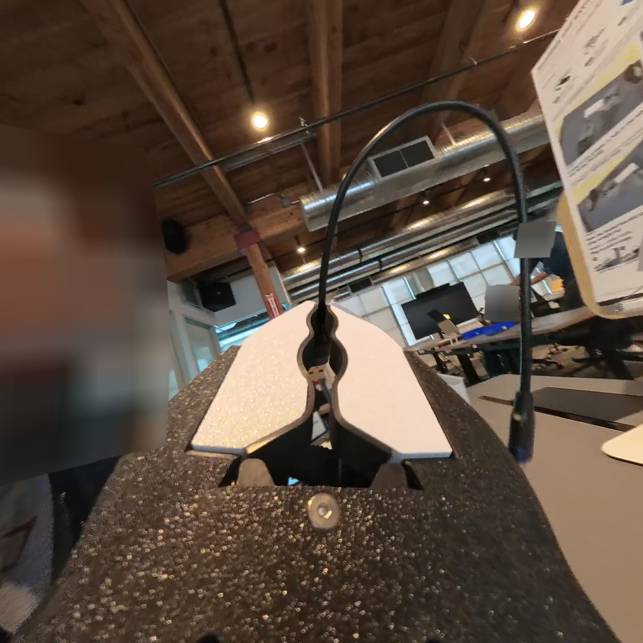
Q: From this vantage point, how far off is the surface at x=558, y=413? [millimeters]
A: 511 millimeters
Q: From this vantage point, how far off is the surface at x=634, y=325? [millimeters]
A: 2391 millimeters
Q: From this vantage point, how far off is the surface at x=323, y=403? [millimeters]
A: 1118 millimeters
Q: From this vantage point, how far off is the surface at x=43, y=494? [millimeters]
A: 261 millimeters
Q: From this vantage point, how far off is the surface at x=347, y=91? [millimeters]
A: 2651 millimeters
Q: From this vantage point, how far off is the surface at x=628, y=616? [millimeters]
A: 182 millimeters
